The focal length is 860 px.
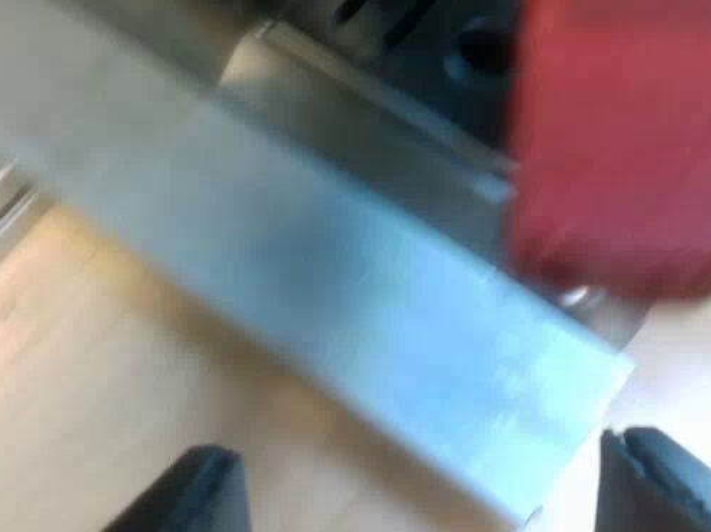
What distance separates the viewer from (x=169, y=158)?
0.799ft

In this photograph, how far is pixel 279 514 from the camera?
25.4 cm

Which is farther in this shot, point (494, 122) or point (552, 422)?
point (494, 122)

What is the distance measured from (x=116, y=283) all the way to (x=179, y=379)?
1.56 inches

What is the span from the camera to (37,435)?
0.268 meters

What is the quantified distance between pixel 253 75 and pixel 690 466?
18.1 centimetres

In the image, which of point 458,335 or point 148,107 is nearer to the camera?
point 458,335

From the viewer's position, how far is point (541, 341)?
0.215 metres

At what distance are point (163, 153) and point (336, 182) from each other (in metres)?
0.049

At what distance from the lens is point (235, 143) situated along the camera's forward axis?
0.243 m

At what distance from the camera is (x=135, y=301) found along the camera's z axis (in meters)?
0.282

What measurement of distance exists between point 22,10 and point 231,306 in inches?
4.55

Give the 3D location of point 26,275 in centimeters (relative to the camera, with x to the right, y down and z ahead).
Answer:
(-10.6, 0.3, 28.8)

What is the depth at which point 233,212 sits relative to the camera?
0.236 meters

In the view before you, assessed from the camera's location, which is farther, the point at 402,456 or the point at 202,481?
the point at 402,456

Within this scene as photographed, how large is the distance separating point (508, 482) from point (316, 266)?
2.89 inches

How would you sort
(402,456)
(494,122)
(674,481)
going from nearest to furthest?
1. (674,481)
2. (494,122)
3. (402,456)

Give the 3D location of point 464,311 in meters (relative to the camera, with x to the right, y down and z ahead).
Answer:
(0.028, 0.011, 0.220)

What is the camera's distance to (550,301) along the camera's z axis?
0.219 metres

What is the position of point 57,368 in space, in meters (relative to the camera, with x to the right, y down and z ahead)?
(-0.093, 0.032, 0.276)

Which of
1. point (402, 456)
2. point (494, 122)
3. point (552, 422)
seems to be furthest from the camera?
point (402, 456)

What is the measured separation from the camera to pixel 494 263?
0.223m

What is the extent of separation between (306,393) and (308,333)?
0.168 ft
